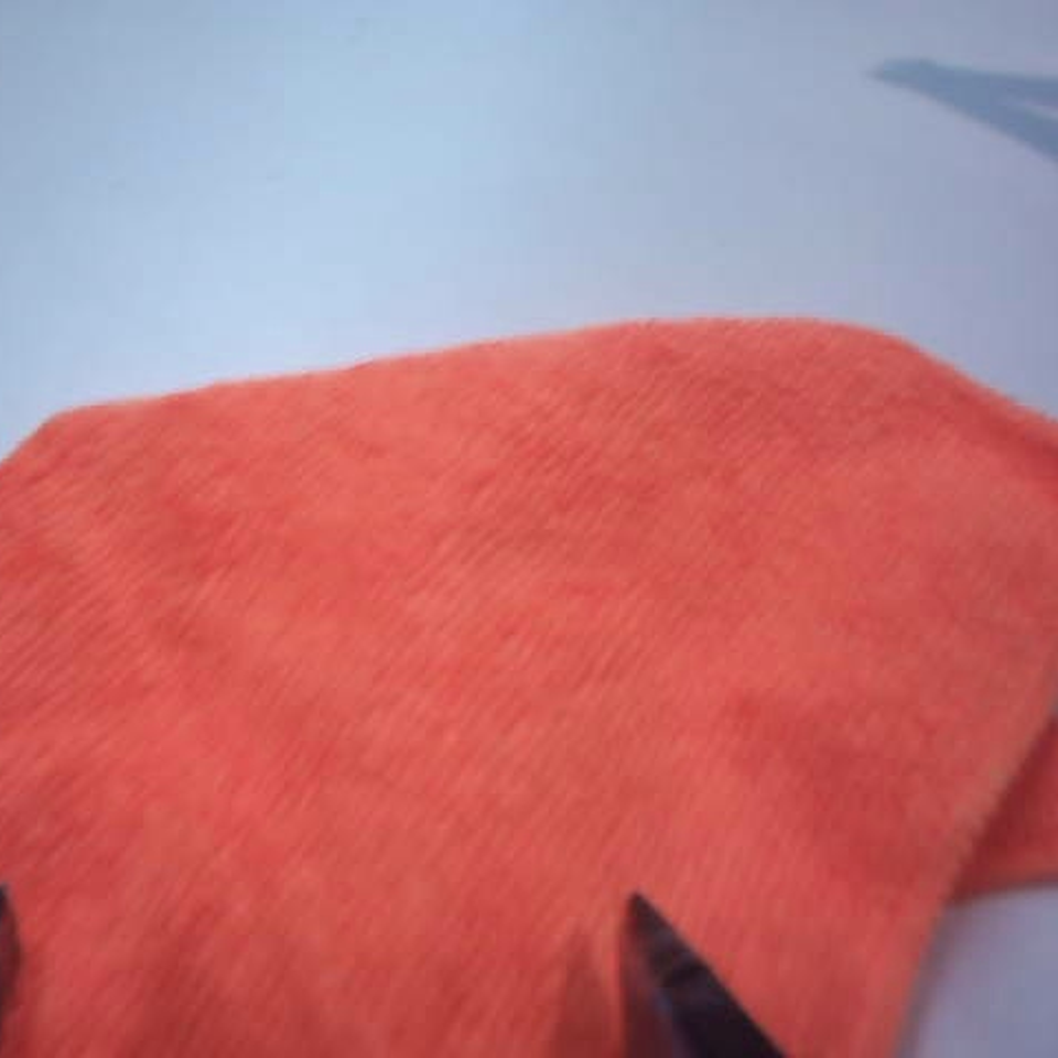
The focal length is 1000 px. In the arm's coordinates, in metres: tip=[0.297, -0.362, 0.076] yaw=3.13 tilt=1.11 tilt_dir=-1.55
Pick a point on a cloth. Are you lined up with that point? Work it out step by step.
Cloth: pixel (318, 693)
Spot straight below the gripper: (339, 990)
Gap right in the image: about -0.005 m
Gap up in the image: about 0.038 m
Image right, in the arm's axes = (cos(yaw), sin(yaw)) = (cos(3.13), sin(3.13)) = (-1.000, 0.012)
Image up, in the arm's axes = (-sin(yaw), cos(yaw)) = (-0.012, -1.000)
Move = gap right * image right + gap up * image up = -0.005 * (-1.000, 0.012) + 0.038 * (-0.012, -1.000) = (0.005, -0.038) m
Target = tip + move = (0.297, -0.362) + (0.005, -0.038) = (0.302, -0.400) m
Distance to move = sqrt(0.005^2 + (-0.038)^2) = 0.038 m
Lined up (within 0.02 m)? 0.038 >= 0.02, so no
